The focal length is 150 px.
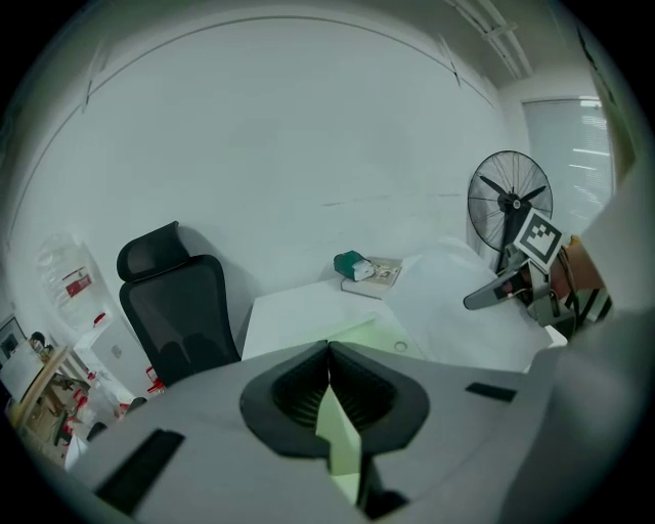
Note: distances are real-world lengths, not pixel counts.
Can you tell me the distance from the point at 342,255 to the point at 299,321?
0.306 m

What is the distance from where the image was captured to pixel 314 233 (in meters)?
0.655

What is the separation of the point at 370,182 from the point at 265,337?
74.5cm

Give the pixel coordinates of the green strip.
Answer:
(341, 431)

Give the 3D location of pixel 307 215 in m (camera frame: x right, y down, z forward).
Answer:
(-0.077, -0.201, 0.623)

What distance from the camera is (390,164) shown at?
0.643m

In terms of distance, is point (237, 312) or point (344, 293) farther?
point (237, 312)

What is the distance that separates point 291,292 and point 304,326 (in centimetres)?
22.5

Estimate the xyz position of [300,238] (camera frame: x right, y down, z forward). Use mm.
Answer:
(-110, -105, 645)

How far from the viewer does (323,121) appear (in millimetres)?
506

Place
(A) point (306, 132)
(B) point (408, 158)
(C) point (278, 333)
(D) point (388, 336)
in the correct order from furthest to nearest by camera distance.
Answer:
1. (B) point (408, 158)
2. (A) point (306, 132)
3. (C) point (278, 333)
4. (D) point (388, 336)

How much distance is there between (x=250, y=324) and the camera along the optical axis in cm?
47.4

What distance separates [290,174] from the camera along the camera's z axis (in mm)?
550

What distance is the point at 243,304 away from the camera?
0.661m

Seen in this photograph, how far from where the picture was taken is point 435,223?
0.842 meters

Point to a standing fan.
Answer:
(510,200)

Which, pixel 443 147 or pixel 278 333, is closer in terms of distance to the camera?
pixel 278 333

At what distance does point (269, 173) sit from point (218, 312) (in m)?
0.568

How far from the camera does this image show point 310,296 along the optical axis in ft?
1.941
